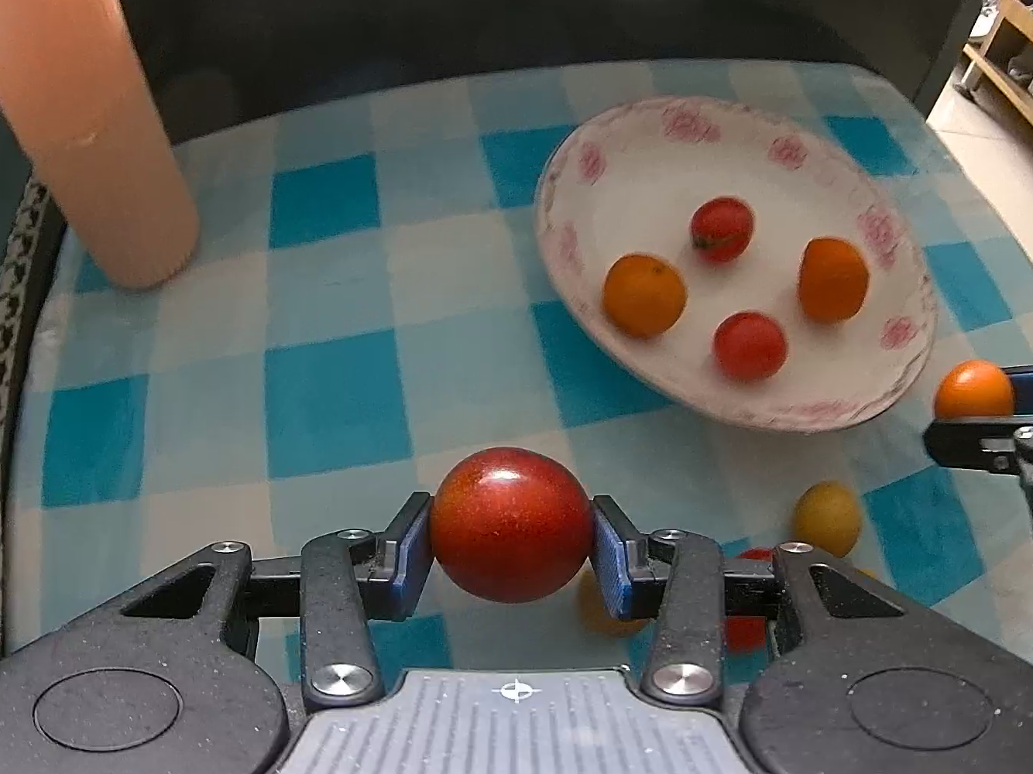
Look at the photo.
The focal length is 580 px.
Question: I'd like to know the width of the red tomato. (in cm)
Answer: About 3.8 centimetres.

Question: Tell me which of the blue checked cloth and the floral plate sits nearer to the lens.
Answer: The blue checked cloth.

